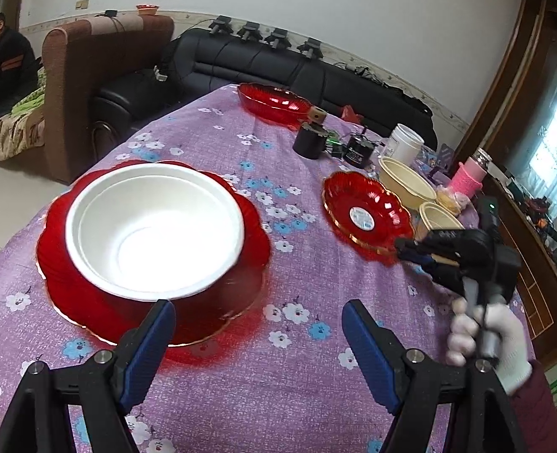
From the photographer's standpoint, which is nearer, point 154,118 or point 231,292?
point 231,292

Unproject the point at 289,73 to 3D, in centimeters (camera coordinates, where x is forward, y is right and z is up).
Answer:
(133.4, 7.8, 89.8)

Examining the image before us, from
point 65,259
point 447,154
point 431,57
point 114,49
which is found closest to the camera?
point 65,259

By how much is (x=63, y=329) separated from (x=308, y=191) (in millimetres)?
355

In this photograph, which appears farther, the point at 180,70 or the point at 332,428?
the point at 180,70

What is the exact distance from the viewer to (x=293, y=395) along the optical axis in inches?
6.89

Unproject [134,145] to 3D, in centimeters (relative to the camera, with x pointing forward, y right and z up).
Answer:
(32.7, -21.0, 12.1)

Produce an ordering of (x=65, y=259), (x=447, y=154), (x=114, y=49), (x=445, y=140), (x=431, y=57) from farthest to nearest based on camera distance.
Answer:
(x=445, y=140)
(x=431, y=57)
(x=114, y=49)
(x=447, y=154)
(x=65, y=259)

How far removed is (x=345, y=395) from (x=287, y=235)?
0.625 ft

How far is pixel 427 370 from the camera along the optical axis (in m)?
0.066

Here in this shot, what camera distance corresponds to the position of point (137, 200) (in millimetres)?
226

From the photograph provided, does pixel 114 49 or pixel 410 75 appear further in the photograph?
pixel 410 75

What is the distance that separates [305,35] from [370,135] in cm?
118.4

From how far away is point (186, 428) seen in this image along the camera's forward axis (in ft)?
0.421

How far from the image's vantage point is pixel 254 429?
5.72 inches

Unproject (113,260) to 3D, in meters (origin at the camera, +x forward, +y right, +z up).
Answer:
(0.198, -0.148, -0.030)

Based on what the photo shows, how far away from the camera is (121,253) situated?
208 millimetres

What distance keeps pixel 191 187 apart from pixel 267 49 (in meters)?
1.486

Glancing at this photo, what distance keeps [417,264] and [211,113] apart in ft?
1.527

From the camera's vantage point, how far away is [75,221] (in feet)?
0.519

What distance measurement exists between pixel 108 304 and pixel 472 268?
14.07 inches

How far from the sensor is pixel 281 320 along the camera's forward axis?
0.743 ft

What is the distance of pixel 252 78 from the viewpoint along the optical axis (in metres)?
1.348
